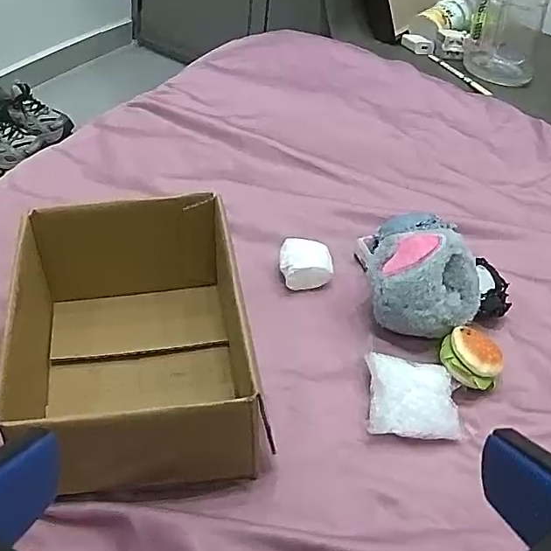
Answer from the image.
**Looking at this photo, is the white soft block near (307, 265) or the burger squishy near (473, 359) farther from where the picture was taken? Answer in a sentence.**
Of the pair the white soft block near (307, 265) and the burger squishy near (473, 359), the one farther out is the white soft block.

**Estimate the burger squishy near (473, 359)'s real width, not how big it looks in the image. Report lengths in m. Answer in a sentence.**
From the image, the width of the burger squishy near (473, 359) is estimated at 0.051 m.

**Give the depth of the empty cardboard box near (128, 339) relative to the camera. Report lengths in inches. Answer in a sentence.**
The distance between the lens and the empty cardboard box near (128, 339) is 20.0 in.

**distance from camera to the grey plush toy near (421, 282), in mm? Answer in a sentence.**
From the lens, the grey plush toy near (421, 282) is about 476 mm away.

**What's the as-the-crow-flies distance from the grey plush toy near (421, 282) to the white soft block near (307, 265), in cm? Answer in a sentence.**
The grey plush toy near (421, 282) and the white soft block near (307, 265) are 10.8 cm apart.

